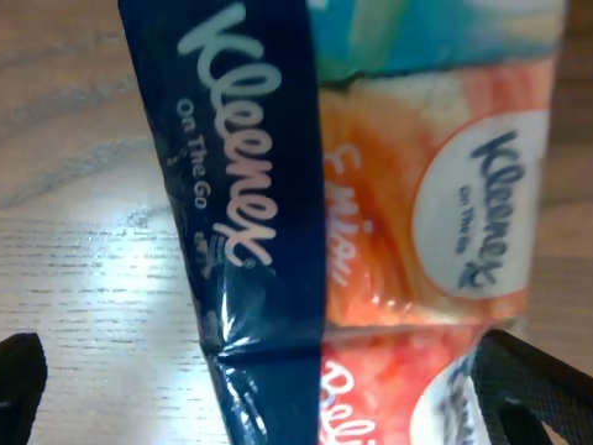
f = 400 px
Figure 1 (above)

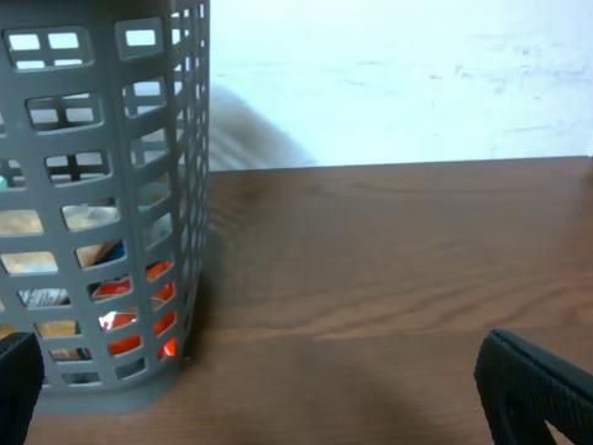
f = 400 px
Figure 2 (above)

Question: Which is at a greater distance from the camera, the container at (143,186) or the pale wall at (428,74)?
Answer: The pale wall

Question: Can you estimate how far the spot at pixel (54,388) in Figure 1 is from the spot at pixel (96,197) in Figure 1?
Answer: 3.9 in

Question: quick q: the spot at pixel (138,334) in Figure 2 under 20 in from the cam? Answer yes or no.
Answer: Yes

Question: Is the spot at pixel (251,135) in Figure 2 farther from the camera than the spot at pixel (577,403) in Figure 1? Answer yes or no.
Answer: Yes

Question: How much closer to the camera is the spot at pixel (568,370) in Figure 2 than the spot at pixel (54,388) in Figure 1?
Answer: 3.8 in

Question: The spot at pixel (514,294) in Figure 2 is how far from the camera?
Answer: 15.0 in

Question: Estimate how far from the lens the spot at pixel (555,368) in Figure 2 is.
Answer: 2.9 in

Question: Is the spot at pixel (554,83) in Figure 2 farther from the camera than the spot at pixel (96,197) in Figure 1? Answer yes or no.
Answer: Yes

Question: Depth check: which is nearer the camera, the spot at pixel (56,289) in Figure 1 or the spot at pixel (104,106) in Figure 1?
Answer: The spot at pixel (104,106) in Figure 1

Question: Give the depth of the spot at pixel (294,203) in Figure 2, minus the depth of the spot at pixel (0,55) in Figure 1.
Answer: 16.3 in

